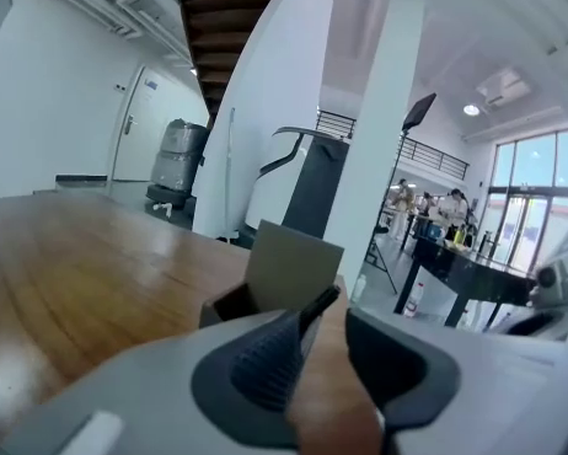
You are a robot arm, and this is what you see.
(1) What is the depth value of the holder located at 290,263?
Options: 652 millimeters | 326 millimeters | 81 millimeters | 163 millimeters
Solution: 163 millimeters
(2) The spot at pixel 293,129 is how far from the camera?
Options: 850 millimeters | 1231 millimeters | 586 millimeters
Solution: 1231 millimeters
(3) From the viewpoint of this shot, is the spot at pixel 352,100 under 3000 millimeters away?
Options: No | Yes
Solution: No
(4) What's the range from the camera to the spot at pixel 177,299?
Options: 142 millimeters | 262 millimeters
Solution: 262 millimeters
